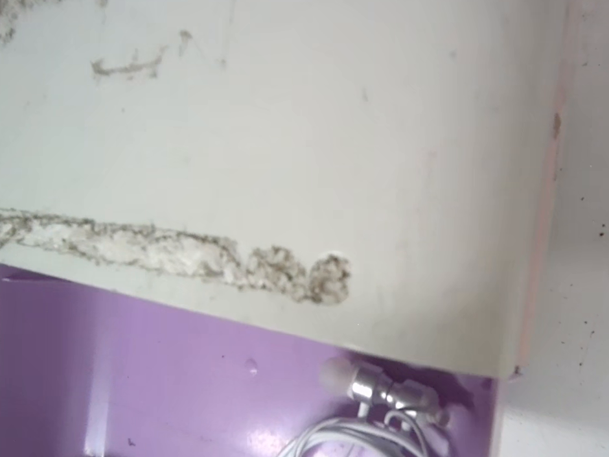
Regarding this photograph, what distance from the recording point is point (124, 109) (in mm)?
126

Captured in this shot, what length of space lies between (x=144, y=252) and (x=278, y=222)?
3.9 centimetres

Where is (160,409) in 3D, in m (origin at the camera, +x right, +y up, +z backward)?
(-0.065, -0.077, -0.196)

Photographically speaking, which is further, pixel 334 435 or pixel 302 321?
pixel 334 435

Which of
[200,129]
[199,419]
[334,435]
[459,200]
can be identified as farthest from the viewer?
[199,419]

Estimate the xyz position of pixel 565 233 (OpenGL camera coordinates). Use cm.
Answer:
(16.6, -0.3, -26.7)

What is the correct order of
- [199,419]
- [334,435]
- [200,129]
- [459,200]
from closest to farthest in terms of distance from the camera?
[459,200] → [200,129] → [334,435] → [199,419]

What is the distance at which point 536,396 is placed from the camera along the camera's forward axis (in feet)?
0.812

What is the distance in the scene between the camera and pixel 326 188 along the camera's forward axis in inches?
3.56

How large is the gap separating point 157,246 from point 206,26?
0.053m

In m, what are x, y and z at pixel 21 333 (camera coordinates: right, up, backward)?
(-0.120, -0.043, -0.191)

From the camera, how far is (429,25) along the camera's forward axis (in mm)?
88

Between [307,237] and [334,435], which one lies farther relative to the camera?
[334,435]

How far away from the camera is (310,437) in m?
0.145

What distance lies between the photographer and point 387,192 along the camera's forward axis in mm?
84

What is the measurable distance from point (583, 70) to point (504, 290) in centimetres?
27.8

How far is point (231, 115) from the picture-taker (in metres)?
0.107

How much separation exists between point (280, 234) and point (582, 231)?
0.808 feet

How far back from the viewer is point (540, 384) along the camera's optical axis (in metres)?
0.249

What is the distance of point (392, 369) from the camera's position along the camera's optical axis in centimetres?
13.9

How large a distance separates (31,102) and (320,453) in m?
0.145

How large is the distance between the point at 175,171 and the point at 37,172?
0.057 metres

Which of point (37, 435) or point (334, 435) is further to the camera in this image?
point (37, 435)
